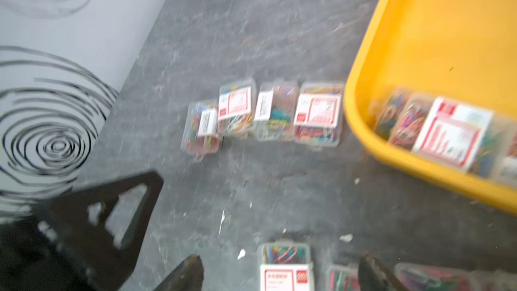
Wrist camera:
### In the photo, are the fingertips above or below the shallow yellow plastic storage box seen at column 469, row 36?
In the photo, the fingertips are below the shallow yellow plastic storage box seen at column 469, row 36.

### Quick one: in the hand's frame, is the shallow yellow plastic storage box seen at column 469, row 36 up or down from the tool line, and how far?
The up/down offset of the shallow yellow plastic storage box seen at column 469, row 36 from the tool axis, in the tool frame, is 0.09m up.

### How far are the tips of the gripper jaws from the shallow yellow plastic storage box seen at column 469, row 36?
The separation between the fingertips and the shallow yellow plastic storage box measures 0.28m.

